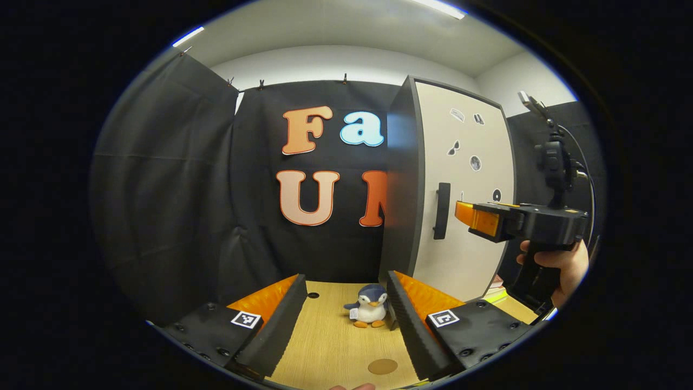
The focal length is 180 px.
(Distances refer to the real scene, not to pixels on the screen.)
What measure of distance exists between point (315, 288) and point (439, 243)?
72.4 cm

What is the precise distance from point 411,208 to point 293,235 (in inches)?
25.44

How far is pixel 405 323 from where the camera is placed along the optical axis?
0.077 meters

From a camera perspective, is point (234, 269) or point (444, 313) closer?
point (444, 313)

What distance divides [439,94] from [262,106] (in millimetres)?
955

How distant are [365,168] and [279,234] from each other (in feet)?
1.929

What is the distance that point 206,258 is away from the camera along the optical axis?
54.1 cm

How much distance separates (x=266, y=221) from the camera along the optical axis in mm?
843

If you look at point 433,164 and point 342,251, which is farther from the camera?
point 342,251

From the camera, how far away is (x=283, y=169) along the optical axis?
0.839m

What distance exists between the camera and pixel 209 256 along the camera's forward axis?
55.8 cm

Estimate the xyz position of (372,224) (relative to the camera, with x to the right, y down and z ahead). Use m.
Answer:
(0.134, 0.148, 0.839)

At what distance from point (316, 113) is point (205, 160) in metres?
0.637

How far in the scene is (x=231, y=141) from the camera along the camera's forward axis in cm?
78.3

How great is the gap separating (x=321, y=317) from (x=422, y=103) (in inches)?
36.13

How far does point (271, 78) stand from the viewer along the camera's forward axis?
82.8cm

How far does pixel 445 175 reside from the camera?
34.1 cm

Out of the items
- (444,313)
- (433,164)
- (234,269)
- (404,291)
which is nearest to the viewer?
(444,313)

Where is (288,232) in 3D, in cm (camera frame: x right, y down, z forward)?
(-29.3, 20.1, 85.2)

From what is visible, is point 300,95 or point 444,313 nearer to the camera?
point 444,313

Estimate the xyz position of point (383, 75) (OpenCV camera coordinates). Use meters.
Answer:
(0.247, -0.907, 0.842)

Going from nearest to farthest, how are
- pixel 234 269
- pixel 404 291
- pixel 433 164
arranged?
pixel 404 291
pixel 433 164
pixel 234 269

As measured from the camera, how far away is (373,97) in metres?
0.825
